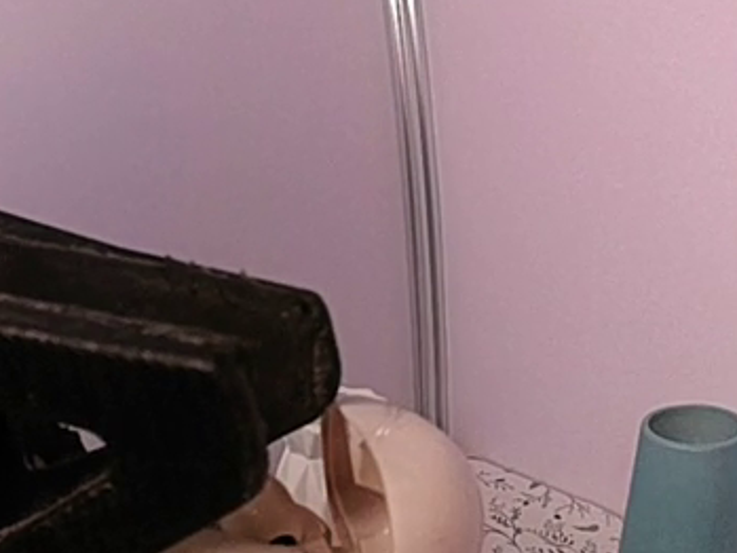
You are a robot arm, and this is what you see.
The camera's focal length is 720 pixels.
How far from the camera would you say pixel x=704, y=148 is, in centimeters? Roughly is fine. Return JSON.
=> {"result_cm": 58}
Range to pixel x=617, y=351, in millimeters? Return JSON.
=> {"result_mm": 686}
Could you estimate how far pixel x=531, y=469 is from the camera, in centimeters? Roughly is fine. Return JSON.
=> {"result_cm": 80}
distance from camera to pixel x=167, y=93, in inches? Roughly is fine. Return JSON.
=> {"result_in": 26}
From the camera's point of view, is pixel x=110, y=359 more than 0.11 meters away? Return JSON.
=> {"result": false}
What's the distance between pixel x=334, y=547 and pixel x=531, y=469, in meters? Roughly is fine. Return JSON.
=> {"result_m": 0.77}
